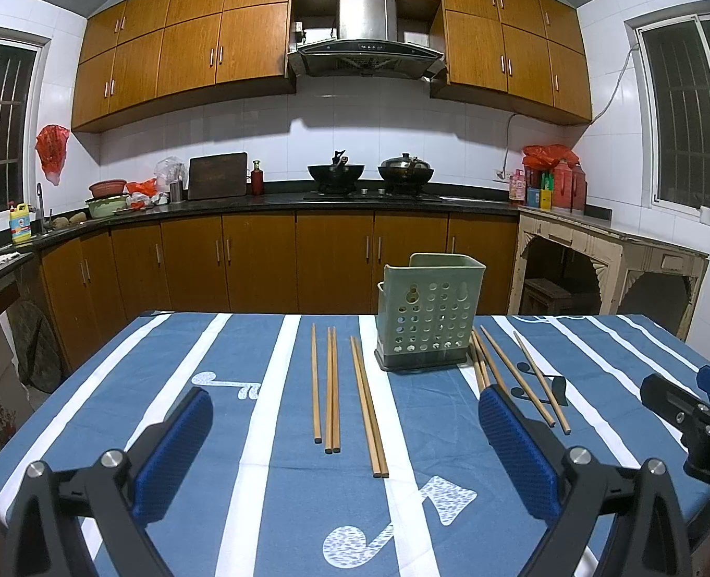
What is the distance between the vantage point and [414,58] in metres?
1.405

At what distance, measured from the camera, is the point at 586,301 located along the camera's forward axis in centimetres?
122.6

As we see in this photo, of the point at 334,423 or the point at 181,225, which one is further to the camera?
the point at 181,225

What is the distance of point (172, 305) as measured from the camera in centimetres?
160.7

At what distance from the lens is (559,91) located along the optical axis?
4.814 ft

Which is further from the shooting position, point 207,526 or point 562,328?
point 562,328

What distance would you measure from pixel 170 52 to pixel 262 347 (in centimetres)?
199.6

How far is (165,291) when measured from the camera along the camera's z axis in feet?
5.174

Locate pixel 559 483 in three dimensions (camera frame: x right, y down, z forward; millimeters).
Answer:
(54, 51, 60)

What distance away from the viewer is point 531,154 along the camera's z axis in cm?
185.6

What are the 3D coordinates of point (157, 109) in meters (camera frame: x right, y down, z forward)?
(-1.321, -1.226, 1.608)

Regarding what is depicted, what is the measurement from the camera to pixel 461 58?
55.92 inches

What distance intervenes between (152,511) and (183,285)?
68.96 inches

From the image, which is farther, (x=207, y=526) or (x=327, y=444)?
(x=327, y=444)

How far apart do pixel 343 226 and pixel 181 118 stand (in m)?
1.479

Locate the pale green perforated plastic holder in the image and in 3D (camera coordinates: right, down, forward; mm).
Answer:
(427, 316), at (91, 35, 396)

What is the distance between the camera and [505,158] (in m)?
1.960

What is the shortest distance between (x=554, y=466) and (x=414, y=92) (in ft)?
7.329
